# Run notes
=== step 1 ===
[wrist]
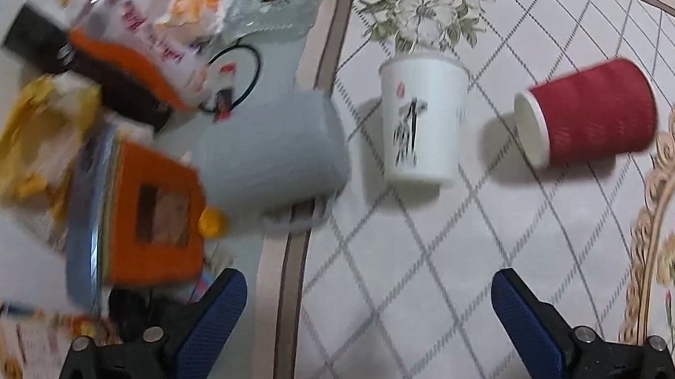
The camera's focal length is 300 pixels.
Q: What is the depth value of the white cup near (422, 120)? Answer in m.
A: 0.196 m
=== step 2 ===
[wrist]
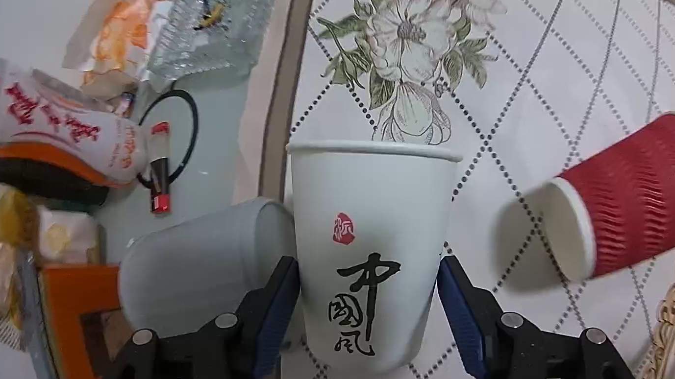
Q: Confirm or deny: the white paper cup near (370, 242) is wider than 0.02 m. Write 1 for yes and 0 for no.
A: 1
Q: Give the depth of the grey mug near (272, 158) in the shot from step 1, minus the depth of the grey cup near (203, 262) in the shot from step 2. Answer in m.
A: 0.073 m
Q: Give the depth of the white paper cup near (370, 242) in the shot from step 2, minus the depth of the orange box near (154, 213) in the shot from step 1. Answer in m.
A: -0.123 m
